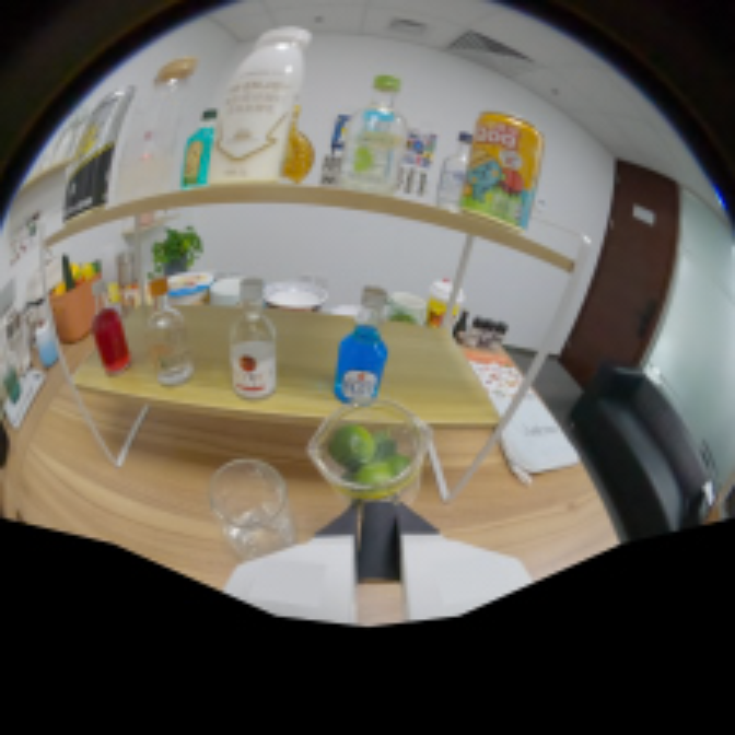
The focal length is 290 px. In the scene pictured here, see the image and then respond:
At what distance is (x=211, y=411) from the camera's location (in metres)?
0.216

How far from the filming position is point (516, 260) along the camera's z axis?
2010 millimetres

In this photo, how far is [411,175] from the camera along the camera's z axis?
5.149 feet

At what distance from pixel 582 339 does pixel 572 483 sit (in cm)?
264.5

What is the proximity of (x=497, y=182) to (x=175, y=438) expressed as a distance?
481 mm

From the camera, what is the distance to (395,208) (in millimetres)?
141

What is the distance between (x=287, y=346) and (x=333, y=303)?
1878 mm

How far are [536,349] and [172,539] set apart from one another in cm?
307.9

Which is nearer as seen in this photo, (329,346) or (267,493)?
(267,493)

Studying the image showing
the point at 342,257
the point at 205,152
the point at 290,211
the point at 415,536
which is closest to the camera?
the point at 415,536

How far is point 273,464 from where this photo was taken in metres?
0.358

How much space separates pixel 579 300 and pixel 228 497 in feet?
10.362

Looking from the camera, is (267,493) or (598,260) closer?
(267,493)

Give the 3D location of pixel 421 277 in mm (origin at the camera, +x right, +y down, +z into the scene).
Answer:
(405, -693, 2052)

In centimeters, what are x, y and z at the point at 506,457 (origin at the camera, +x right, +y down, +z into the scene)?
(23.3, 14.8, 42.5)

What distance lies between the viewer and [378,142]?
0.132m

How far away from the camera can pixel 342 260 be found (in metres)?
1.928

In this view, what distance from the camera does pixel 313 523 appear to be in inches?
11.80

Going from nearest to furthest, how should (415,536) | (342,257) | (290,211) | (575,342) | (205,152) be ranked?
(415,536)
(205,152)
(290,211)
(342,257)
(575,342)

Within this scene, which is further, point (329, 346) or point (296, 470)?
point (296, 470)

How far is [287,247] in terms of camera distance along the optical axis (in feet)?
5.982

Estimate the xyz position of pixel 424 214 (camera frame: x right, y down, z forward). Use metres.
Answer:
(0.033, -0.088, 0.144)

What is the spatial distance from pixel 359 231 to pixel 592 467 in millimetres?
2221
